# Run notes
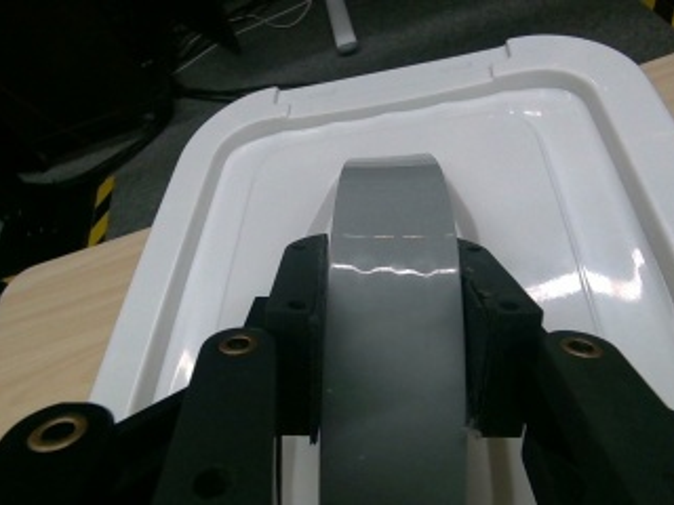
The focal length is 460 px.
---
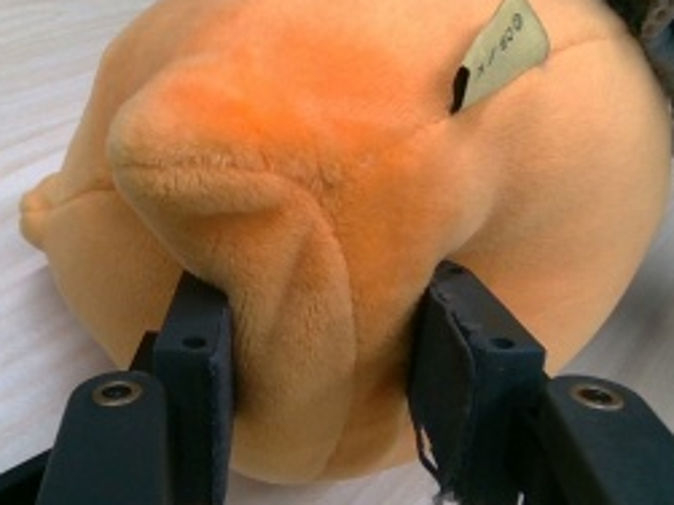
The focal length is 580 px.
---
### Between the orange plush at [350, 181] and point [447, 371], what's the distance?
0.03 metres

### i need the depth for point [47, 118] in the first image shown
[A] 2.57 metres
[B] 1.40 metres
B

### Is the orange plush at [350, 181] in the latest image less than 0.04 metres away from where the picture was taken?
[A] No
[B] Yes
A

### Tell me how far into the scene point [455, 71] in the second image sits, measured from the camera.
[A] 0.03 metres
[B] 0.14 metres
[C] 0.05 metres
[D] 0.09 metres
D

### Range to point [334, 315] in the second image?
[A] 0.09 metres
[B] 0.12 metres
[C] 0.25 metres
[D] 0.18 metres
A

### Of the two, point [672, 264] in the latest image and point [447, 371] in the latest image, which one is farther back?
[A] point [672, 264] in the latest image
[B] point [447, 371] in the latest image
A

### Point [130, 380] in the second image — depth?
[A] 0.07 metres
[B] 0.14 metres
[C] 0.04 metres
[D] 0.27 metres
A

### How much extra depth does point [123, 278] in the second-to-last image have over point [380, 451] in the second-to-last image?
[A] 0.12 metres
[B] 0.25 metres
B

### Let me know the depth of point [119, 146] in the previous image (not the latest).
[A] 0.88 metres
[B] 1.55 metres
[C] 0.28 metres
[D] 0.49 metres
B

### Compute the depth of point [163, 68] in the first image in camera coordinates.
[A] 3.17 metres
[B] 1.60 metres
B

